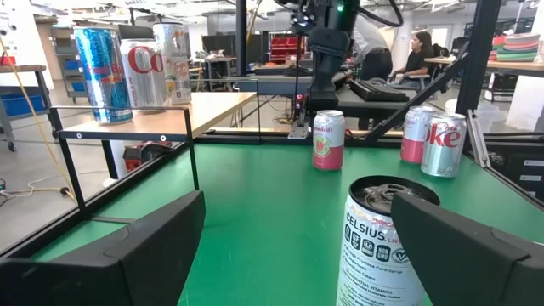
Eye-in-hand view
* **the Diet Coke can at (446, 131) tip-to-tip length:** 12.2 centimeters
* **the silver canned beverage at (142, 59) vs the blue Red Bull can at (97, 39) nearer camera:** The blue Red Bull can
